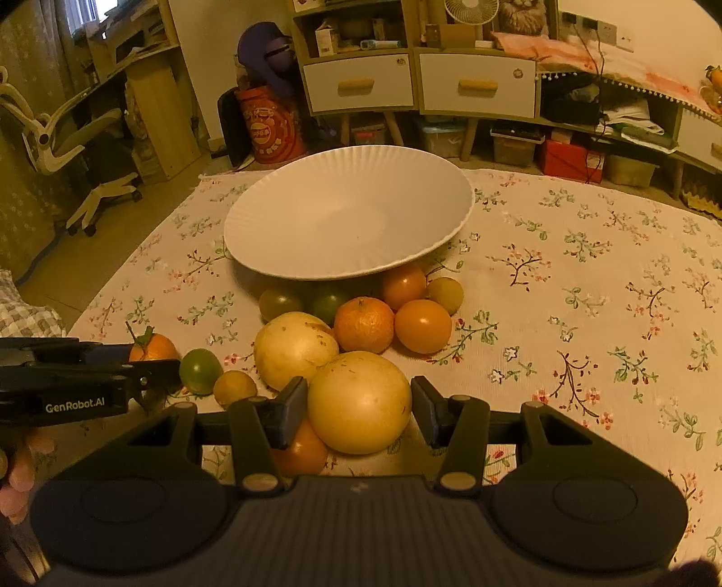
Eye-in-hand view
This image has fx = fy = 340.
Question: Roughly how far is the point at (256, 226) from the point at (589, 218) in the actual scene?
Answer: 0.322 m

Question: Can you see whether the point at (202, 329) or the point at (193, 54) is farther from the camera?
Answer: the point at (193, 54)

Question: How far does the camera sit from the point at (373, 441)?
Answer: 0.130 m

Question: How far does the camera sit from the point at (256, 226)?
Answer: 0.283 m

Question: For the point at (589, 218) and the point at (523, 43), whose distance to the camera is larger?
Answer: the point at (523, 43)

